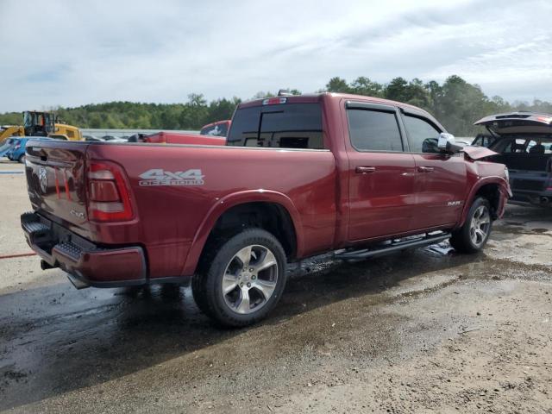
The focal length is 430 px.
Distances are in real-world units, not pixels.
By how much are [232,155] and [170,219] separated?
691 mm

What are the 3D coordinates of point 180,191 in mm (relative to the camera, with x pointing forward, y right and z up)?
(3094, -679, 108)

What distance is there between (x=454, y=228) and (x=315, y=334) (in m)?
3.06

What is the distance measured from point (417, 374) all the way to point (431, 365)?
19 centimetres

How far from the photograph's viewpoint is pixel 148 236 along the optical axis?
119 inches

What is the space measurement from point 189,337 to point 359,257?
1.88 meters

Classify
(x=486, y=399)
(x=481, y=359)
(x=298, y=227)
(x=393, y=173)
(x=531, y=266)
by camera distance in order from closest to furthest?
1. (x=486, y=399)
2. (x=481, y=359)
3. (x=298, y=227)
4. (x=393, y=173)
5. (x=531, y=266)

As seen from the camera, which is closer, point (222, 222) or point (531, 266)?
point (222, 222)

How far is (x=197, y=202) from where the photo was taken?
10.5 feet

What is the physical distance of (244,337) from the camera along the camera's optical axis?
11.6ft

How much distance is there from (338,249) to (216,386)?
80.9 inches

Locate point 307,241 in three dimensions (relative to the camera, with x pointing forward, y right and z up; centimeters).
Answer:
(397, 29, -32)

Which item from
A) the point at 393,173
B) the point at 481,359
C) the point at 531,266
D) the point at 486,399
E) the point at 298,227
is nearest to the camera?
the point at 486,399

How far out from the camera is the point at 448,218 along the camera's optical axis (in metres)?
5.51

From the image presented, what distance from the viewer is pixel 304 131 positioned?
14.3ft

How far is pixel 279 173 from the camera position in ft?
12.0

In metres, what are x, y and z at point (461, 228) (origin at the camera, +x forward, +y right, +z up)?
(5.90, 2.52, -0.29)

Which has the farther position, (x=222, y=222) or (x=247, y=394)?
(x=222, y=222)

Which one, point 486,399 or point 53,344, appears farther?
point 53,344

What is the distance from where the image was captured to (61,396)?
2719 mm

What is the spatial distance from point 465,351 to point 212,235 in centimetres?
215

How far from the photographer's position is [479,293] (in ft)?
15.0

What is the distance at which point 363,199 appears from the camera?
14.2 feet
